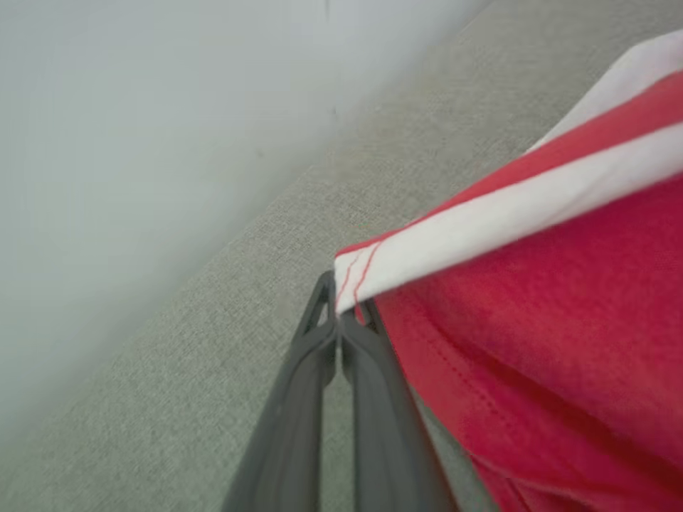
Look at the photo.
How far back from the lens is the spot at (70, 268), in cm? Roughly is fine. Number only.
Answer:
24
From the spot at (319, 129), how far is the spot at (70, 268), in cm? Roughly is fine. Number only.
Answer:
23
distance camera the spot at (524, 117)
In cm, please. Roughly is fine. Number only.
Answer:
18
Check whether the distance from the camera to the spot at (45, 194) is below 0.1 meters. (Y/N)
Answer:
N
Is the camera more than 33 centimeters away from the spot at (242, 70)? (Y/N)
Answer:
N
